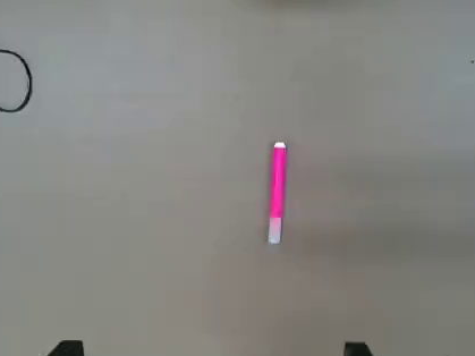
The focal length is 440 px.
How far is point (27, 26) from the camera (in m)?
0.551
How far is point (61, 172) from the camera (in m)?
0.586
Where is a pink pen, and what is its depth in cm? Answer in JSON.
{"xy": [279, 149], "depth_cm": 56.7}
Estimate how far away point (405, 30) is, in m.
0.544
